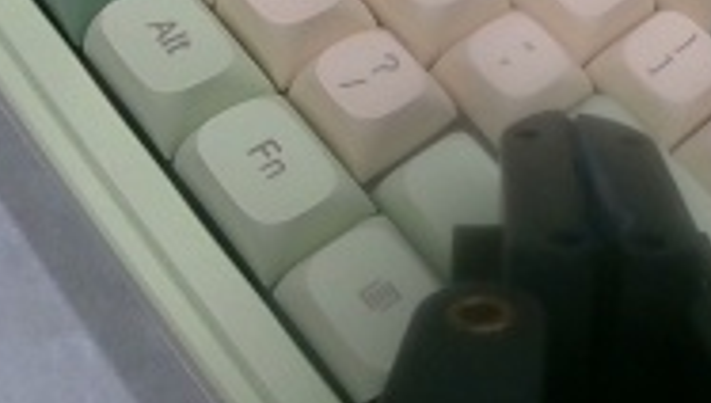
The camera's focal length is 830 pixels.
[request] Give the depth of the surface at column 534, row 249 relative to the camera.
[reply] 76 mm.
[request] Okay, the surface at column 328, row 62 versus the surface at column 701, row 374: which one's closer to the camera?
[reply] The surface at column 701, row 374.
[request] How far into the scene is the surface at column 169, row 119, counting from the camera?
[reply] 115 mm.
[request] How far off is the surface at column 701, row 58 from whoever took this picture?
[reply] 115 mm.
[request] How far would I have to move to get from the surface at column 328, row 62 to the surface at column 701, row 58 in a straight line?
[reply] 54 mm.
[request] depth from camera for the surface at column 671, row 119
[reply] 113 mm.
